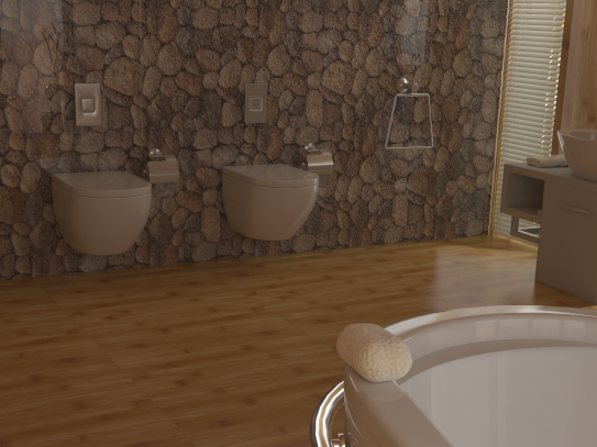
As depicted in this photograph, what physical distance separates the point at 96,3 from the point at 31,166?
82 centimetres

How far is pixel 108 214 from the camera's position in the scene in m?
4.39

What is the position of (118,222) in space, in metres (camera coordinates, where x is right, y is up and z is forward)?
(-0.81, 0.00, 4.43)

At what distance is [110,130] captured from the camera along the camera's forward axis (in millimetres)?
4820

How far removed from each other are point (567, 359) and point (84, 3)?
3.28 metres

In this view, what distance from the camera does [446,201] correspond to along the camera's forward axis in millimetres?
5869

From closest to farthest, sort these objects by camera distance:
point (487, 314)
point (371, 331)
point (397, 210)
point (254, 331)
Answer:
point (371, 331)
point (487, 314)
point (254, 331)
point (397, 210)

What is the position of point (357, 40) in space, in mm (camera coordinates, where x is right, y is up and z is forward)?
(324, 992, 5364)

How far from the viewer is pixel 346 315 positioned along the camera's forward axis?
435 cm

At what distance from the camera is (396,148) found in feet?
18.0

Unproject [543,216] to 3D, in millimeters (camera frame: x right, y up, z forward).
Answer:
(1249, 33, 4938)

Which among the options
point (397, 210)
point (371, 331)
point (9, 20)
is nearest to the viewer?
point (371, 331)

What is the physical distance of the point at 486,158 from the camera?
5944 millimetres

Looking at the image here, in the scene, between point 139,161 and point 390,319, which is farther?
point 139,161

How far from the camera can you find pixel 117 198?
437 centimetres

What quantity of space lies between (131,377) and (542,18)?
3340 millimetres

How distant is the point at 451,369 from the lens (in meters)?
2.03

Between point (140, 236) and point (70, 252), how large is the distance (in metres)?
0.36

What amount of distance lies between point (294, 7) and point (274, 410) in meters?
2.57

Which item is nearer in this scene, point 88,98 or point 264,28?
point 88,98

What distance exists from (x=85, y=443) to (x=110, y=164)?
83.4 inches

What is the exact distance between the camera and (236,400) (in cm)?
335
